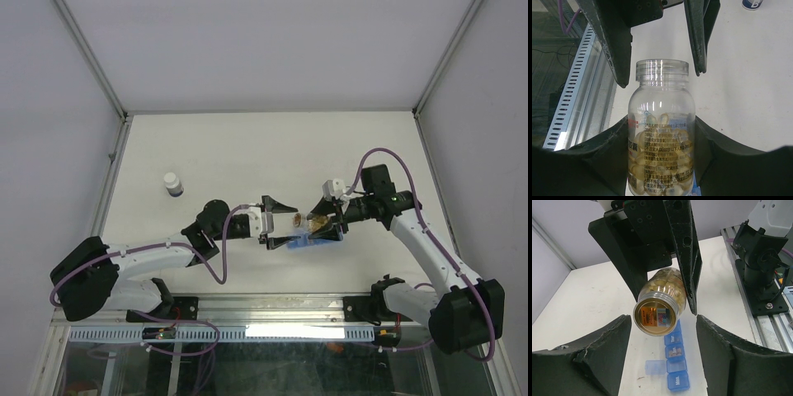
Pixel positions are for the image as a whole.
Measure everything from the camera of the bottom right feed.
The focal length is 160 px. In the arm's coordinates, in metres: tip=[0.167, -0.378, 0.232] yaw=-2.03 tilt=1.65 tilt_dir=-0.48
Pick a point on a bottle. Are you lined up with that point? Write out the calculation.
Bottle: pixel (659, 307)
Going straight down, the gripper lands at: (662, 318)
Offset right in the image ≈ 0.003 m
Offset up in the image ≈ -0.003 m
Image right, in the arm's axes = (cos(yaw), sin(yaw)) = (cos(-2.03), sin(-2.03)) = (-0.443, -0.896)
Image up, in the arm's axes = (-sin(yaw), cos(yaw)) = (0.896, -0.443)
Move = offset right × image right + offset up × image up = 0.003 × (-0.443, -0.896) + (-0.003) × (0.896, -0.443) = (-0.004, -0.001) m
Goal = tip + move = (0.167, -0.378) + (-0.004, -0.001) = (0.163, -0.379) m
Distance to move = √((-0.004)² + (-0.001)²) = 0.004 m
Lined up (within 0.02 m)? 0.004 < 0.02, so yes
